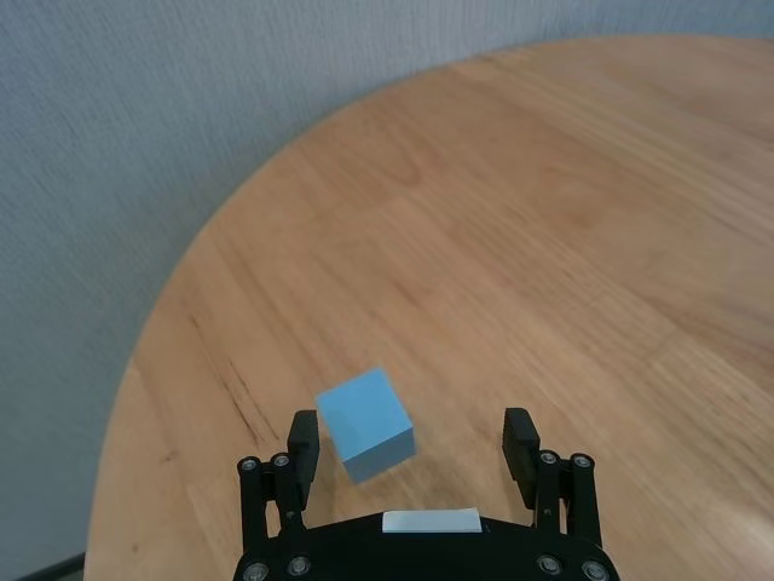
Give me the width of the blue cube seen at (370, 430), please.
The width of the blue cube seen at (370, 430) is 29 millimeters.
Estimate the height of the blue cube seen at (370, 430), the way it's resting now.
As it sits, the blue cube seen at (370, 430) is 31 millimeters tall.
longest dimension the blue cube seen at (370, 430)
The span of the blue cube seen at (370, 430) along its longest direction is 41 millimeters.
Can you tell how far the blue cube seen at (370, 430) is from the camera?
In this image, the depth of the blue cube seen at (370, 430) is roughly 181 millimeters.
